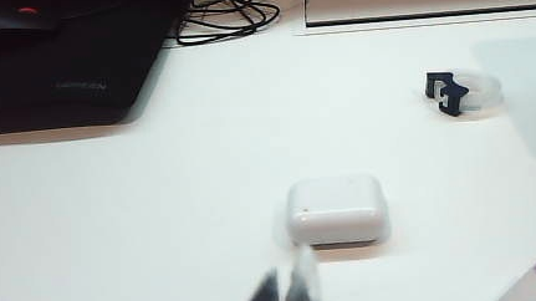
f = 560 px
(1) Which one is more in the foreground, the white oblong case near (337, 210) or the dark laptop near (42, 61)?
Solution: white oblong case
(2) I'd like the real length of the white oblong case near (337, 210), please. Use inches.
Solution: 2.2
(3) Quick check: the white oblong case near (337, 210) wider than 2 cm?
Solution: yes
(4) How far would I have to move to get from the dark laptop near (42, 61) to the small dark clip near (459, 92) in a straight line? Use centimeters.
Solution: 34.2
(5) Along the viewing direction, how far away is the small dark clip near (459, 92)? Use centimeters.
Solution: 41.4
